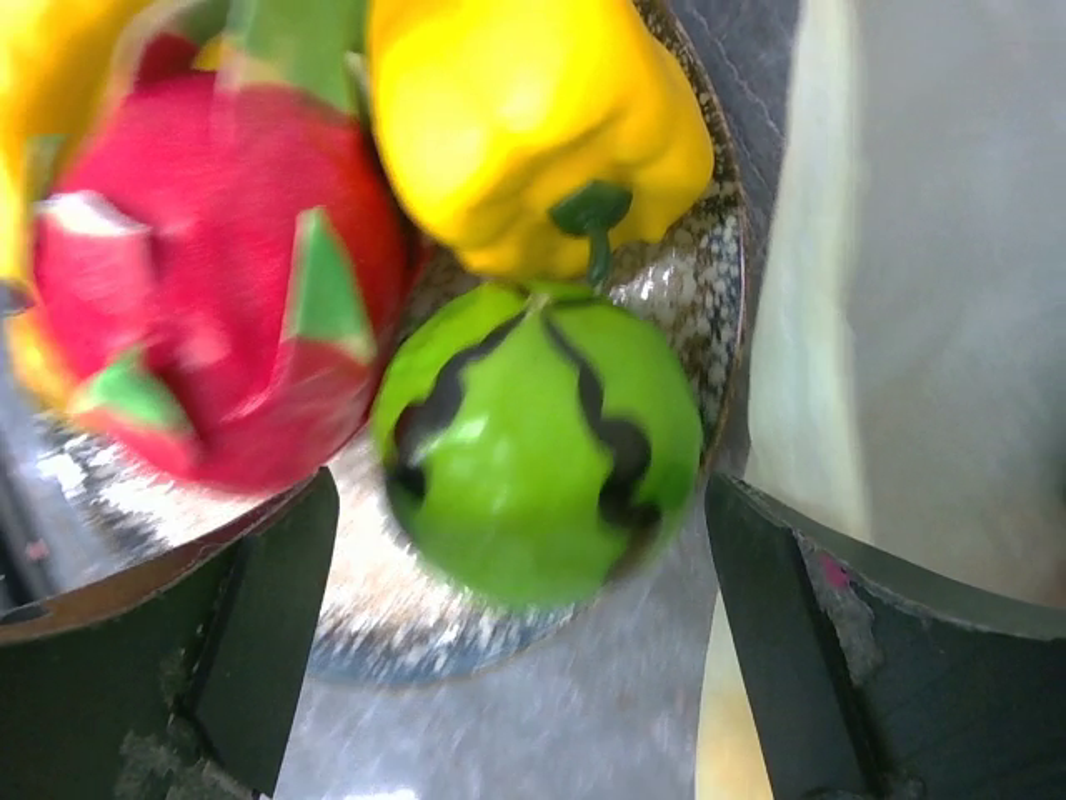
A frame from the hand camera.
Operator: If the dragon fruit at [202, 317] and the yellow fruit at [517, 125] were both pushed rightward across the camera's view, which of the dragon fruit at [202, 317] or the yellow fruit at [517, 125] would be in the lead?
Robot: the yellow fruit
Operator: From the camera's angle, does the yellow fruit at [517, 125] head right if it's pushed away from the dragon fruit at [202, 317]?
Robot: yes
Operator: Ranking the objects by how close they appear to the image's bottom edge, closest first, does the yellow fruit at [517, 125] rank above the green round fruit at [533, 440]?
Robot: no
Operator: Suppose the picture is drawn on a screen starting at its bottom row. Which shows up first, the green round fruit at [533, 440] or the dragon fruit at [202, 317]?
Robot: the green round fruit
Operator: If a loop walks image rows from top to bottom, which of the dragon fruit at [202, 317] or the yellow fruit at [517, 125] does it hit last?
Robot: the dragon fruit
